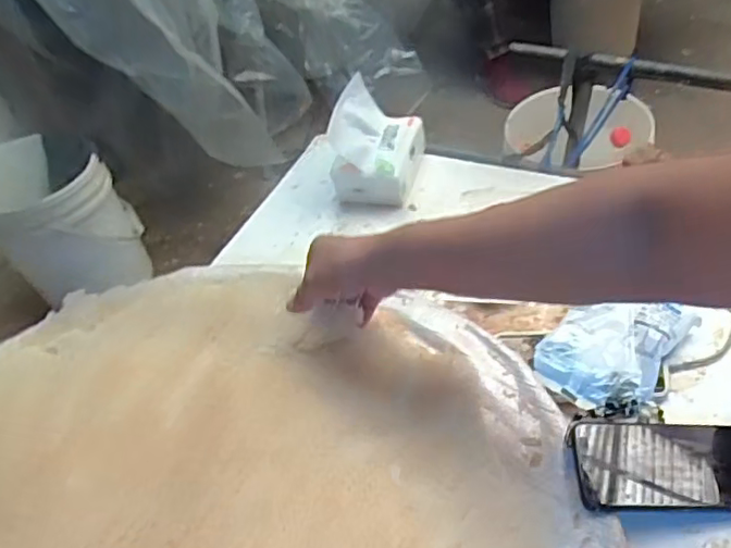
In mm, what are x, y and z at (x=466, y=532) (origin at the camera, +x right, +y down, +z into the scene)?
(75, 192, 462)

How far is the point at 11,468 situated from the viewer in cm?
60.6

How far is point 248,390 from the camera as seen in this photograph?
1.958 feet

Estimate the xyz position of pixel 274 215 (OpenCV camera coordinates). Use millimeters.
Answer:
(-109, -72, 862)

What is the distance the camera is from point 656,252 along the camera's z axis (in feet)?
1.23

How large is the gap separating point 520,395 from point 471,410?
6.2 cm

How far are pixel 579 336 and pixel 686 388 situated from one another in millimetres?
111

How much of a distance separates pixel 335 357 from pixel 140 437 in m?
0.18

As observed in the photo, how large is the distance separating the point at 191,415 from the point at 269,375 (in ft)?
0.24

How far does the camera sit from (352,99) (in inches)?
32.19

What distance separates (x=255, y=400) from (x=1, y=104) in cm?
168.5

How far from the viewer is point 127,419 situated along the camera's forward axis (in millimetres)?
624

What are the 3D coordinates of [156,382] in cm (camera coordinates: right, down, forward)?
(-18.9, 10.3, 64.3)

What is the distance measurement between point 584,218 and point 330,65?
1677 mm

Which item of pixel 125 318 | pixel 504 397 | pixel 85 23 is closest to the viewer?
pixel 504 397

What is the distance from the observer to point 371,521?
49.3 centimetres

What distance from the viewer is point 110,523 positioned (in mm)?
545

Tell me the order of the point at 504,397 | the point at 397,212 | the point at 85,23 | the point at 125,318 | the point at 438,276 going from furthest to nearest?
the point at 85,23
the point at 397,212
the point at 125,318
the point at 504,397
the point at 438,276

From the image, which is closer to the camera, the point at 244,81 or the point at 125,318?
the point at 125,318

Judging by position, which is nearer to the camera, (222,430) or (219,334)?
(222,430)

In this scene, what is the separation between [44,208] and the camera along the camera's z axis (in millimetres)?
1578

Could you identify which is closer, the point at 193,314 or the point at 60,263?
the point at 193,314

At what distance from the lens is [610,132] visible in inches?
51.71
